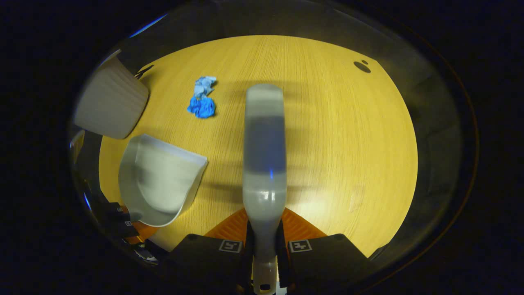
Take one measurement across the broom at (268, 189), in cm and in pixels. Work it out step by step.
Real size: about 3.7 cm
Edge pixels: (242, 189), (286, 189)
Size in pixels = 286 - 242 = 44 px
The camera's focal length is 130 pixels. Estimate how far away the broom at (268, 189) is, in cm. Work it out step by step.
Distance from the camera = focal length * real size / size in pixels = 130 * 3.7 / 44 = 10.9 cm
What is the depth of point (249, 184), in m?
0.103
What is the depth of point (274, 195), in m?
0.100
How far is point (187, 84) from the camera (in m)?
0.226
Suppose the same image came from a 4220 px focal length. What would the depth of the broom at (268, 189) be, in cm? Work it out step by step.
Distance from the camera = focal length * real size / size in pixels = 4220 * 3.7 / 44 = 354.9 cm
